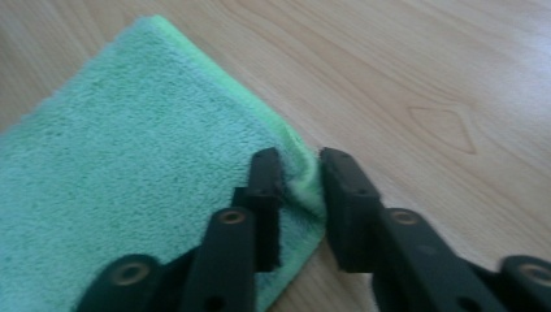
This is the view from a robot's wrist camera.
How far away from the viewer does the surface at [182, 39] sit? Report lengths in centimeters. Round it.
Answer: 12 cm or so.
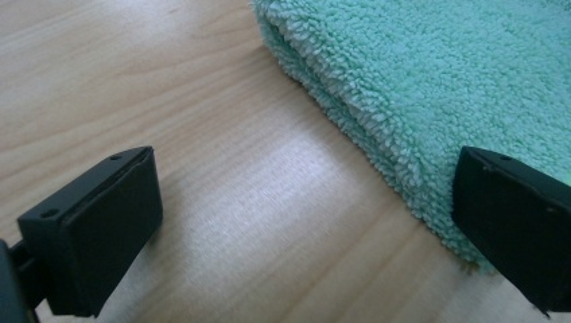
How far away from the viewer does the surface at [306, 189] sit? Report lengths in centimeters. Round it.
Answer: 10 cm or so.
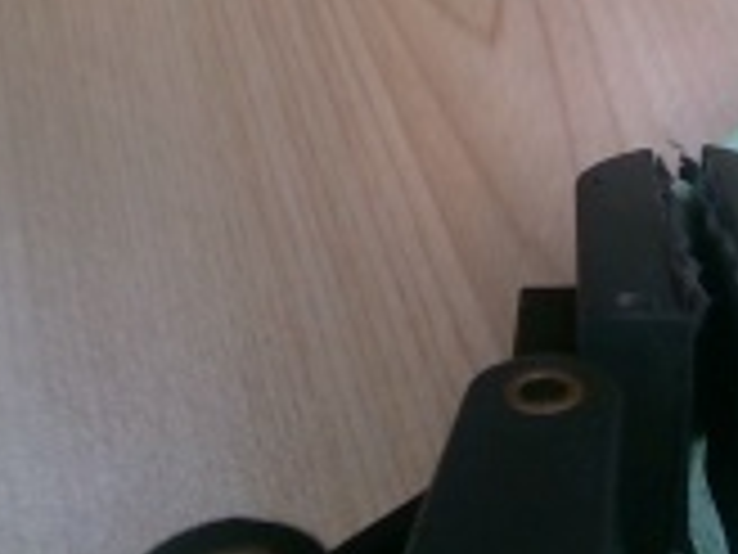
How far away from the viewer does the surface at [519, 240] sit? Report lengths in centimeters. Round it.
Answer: 13 cm or so.
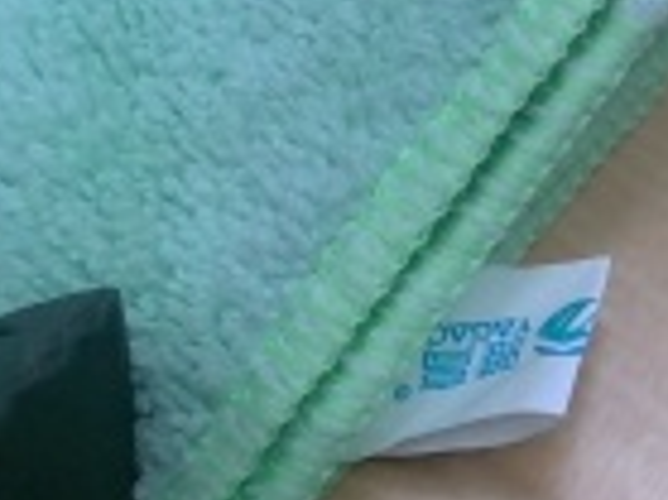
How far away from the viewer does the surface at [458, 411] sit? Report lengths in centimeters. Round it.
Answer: 10 cm or so.
